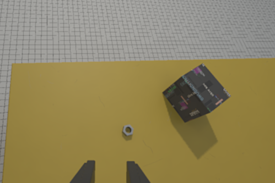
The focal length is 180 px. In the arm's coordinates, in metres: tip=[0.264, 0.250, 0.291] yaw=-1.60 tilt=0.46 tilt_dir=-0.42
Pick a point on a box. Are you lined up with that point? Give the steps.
Box: pixel (195, 93)
Going straight down, the gripper lands at: (88, 168)
Offset right in the image ≈ 0.177 m
Offset up in the image ≈ 0.127 m
Image right, in the arm's axes = (cos(yaw), sin(yaw)) = (cos(-1.60), sin(-1.60)) = (-0.029, -1.000)
Image up, in the arm's axes = (-sin(yaw), cos(yaw)) = (1.000, -0.029)
Move = offset right × image right + offset up × image up = 0.177 × (-0.029, -1.000) + 0.127 × (1.000, -0.029) = (0.122, -0.181) m
New position = tip + move = (0.264, 0.250) + (0.122, -0.181) = (0.386, 0.069) m
Length of the move = √(0.122² + (-0.181)²) = 0.218 m
Lined up (within 0.02 m)? 0.218 ≥ 0.02, so no
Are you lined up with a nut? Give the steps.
Nut: pixel (130, 129)
Going straight down, the gripper lands at: (88, 168)
Offset right in the image ≈ 0.076 m
Offset up in the image ≈ 0.071 m
Image right, in the arm's axes = (cos(yaw), sin(yaw)) = (cos(-1.60), sin(-1.60)) = (-0.029, -1.000)
Image up, in the arm's axes = (-sin(yaw), cos(yaw)) = (1.000, -0.029)
Move = offset right × image right + offset up × image up = 0.076 × (-0.029, -1.000) + 0.071 × (1.000, -0.029) = (0.069, -0.078) m
New position = tip + move = (0.264, 0.250) + (0.069, -0.078) = (0.333, 0.172) m
Length of the move = √(0.069² + (-0.078)²) = 0.104 m
Lined up (within 0.02 m)? 0.104 ≥ 0.02, so no
